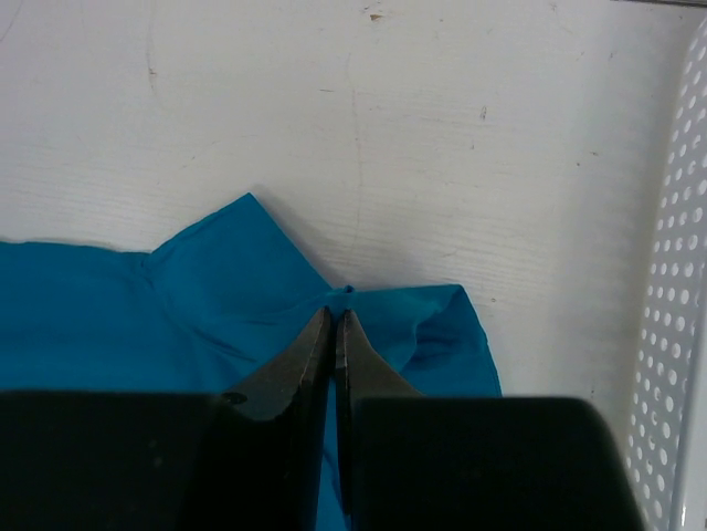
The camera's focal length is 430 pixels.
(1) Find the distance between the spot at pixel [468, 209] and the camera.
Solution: 23.9 cm
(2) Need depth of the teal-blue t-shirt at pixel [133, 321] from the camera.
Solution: 25.6 cm
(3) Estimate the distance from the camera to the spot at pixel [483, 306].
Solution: 24.0 cm
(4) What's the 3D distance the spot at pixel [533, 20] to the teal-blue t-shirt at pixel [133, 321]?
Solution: 28.3 cm
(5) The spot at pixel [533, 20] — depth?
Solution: 23.2 cm
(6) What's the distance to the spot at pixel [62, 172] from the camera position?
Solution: 25.9 cm
